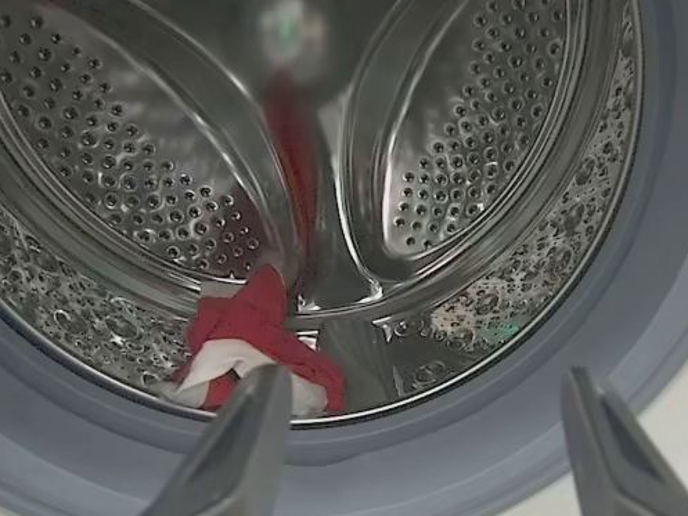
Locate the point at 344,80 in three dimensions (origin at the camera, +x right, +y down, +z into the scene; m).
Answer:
(0.001, -0.140, 0.565)

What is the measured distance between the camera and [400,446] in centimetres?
30.7

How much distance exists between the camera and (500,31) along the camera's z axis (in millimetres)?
535

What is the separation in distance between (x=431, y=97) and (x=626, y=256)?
331mm

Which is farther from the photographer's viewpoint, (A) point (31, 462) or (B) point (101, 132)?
(B) point (101, 132)

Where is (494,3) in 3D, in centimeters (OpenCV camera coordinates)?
(11.6, -19.4, 52.4)

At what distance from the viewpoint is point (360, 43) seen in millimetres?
550

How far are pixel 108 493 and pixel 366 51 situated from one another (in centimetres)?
39.9

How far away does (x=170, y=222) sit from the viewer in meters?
0.62

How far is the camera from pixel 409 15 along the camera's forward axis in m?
0.54

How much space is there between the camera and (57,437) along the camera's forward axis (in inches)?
10.46

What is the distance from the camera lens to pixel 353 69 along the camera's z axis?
56.0cm

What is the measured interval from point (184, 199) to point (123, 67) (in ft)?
0.38

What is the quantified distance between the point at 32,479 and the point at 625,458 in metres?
0.24

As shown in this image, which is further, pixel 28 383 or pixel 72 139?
pixel 72 139

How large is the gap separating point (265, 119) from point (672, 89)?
1.329ft

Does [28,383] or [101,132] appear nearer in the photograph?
[28,383]

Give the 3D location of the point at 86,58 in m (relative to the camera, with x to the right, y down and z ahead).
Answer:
(-0.198, -0.152, 0.568)

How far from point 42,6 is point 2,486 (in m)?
0.42

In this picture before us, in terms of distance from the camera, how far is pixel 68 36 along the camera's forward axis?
56.1 cm

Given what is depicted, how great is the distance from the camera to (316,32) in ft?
1.81
